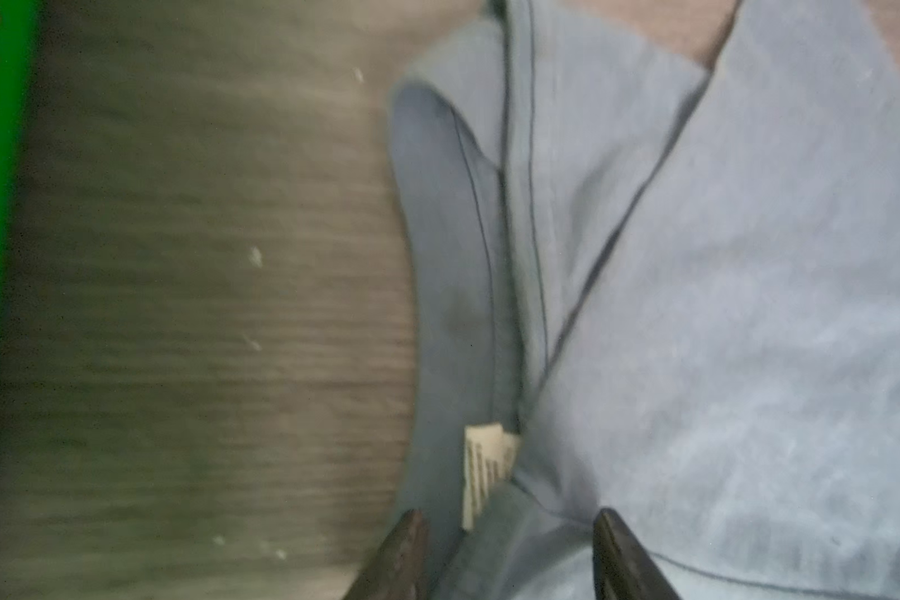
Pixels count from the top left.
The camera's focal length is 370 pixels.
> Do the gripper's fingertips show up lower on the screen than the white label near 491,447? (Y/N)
Y
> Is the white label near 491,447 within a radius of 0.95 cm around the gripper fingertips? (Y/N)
N
